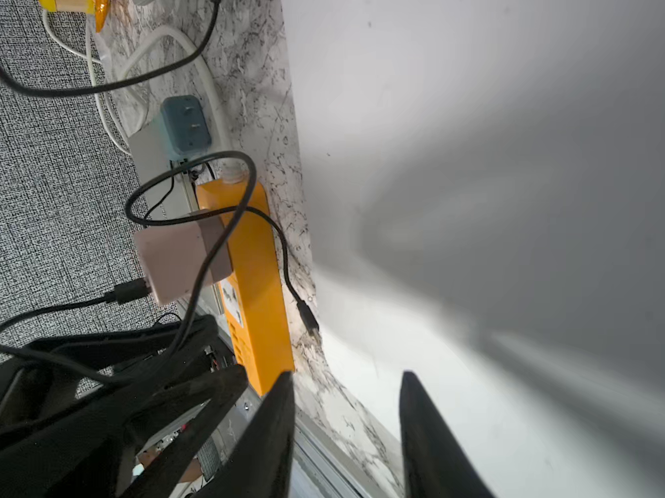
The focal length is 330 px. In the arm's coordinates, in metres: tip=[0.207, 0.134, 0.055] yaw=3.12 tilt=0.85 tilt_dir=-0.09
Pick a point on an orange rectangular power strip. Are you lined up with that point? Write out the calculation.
Orange rectangular power strip: pixel (252, 296)
Going straight down, the gripper lands at: (431, 329)
Gap right in the image ≈ -0.136 m
Gap up in the image ≈ -0.064 m, after correcting for the viewing angle (in raw pixels, the point is above the landing spot)
Image right, in the arm's axes = (cos(yaw), sin(yaw)) = (cos(3.12), sin(3.12)) = (-1.000, 0.022)
Image up, in the arm's axes = (-sin(yaw), cos(yaw)) = (-0.022, -1.000)
Move = gap right · image right + gap up · image up = -0.136 · (-1.000, 0.022) + (-0.064) · (-0.022, -1.000) = (0.137, 0.061) m
New position = tip + move = (0.207, 0.134) + (0.137, 0.061) = (0.344, 0.195) m
Distance to move = √(0.137² + 0.061²) = 0.150 m
Lined up (within 0.02 m)? 0.150 ≥ 0.02, so no
